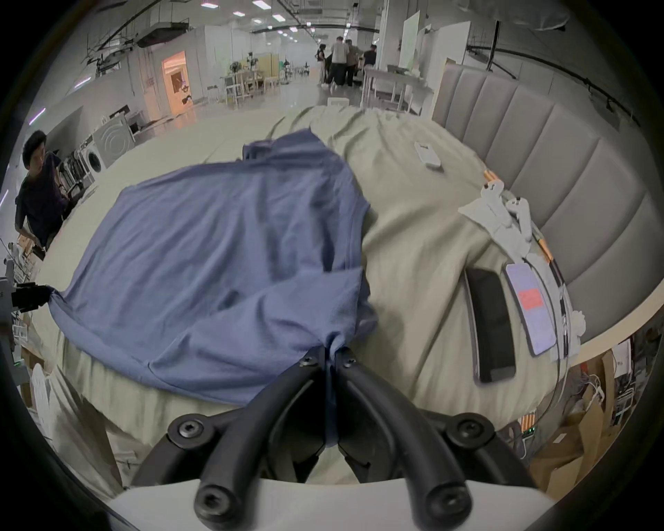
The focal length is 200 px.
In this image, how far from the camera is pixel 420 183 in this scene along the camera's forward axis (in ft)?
1.158

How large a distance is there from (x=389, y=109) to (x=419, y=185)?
12.191 feet

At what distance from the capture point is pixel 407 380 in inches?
6.56

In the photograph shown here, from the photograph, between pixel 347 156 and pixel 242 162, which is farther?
pixel 347 156

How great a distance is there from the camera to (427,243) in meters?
0.264

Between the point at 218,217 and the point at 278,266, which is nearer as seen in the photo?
the point at 278,266

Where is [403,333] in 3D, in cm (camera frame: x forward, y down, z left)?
(19.4, 7.3, -7.6)

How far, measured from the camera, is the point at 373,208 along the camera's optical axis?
298 mm

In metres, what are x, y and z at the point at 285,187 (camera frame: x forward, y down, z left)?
(0.319, -0.135, 0.081)

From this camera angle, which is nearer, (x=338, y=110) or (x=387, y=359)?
(x=387, y=359)

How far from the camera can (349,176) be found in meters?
0.323

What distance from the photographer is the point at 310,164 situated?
0.351 meters

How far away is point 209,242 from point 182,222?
0.092 meters

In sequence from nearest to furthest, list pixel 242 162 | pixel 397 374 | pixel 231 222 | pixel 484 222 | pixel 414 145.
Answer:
1. pixel 397 374
2. pixel 231 222
3. pixel 484 222
4. pixel 242 162
5. pixel 414 145

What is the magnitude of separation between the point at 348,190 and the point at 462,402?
335 millimetres

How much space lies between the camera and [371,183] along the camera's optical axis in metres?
0.337

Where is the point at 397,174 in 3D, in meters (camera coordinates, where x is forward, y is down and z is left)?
(0.364, -0.190, -0.134)

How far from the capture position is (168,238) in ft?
0.812

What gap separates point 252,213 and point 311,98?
173.54 inches

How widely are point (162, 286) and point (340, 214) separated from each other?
275 millimetres

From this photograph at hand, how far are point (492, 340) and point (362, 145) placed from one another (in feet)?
1.614

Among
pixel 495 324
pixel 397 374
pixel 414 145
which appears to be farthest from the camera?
pixel 414 145

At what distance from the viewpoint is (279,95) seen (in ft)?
10.951
